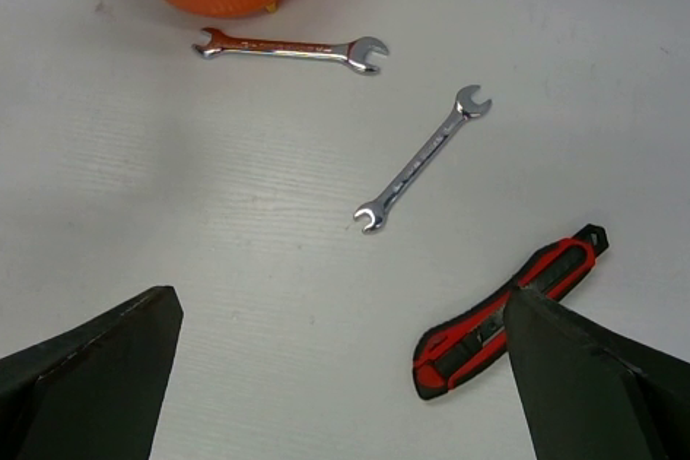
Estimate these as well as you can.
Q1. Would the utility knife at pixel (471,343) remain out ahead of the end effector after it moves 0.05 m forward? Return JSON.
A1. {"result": true}

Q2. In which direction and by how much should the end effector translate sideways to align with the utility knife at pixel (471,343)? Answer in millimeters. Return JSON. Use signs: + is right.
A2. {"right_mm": 83}

